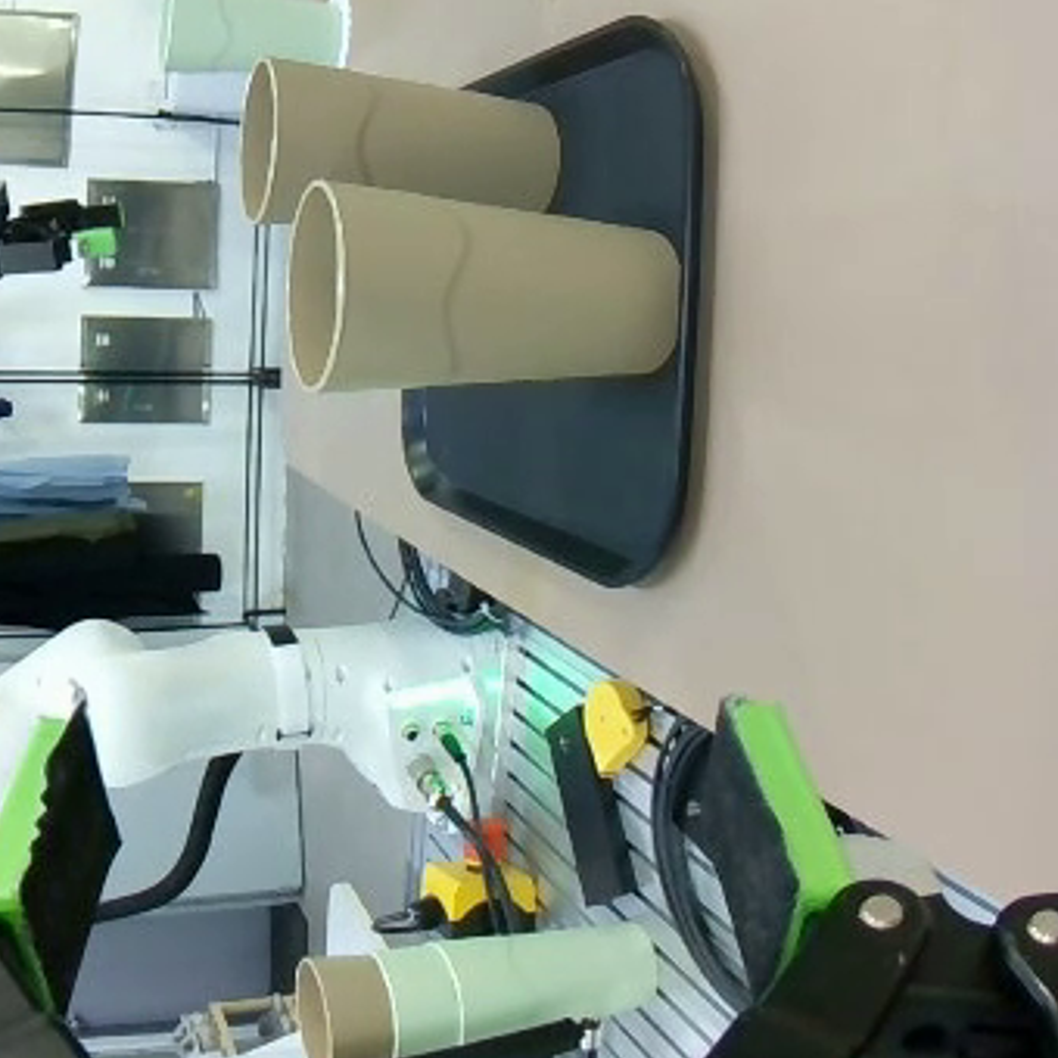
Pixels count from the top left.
[request] how long the tan cups is? Measure in metres.
[reply] 0.171
[request] Is the width of the tan cups above 0.17 metres? Return a boolean.
[reply] false
[request] When you look at this photo, can you tell me which of the two, the tan cups or the tray, is positioned farther away from the camera that took it?
[reply] tray
[request] What's the spatial distance between the tray located at (549, 458) and the tan cups located at (468, 300)? Measure in metres.
[reply] 0.185
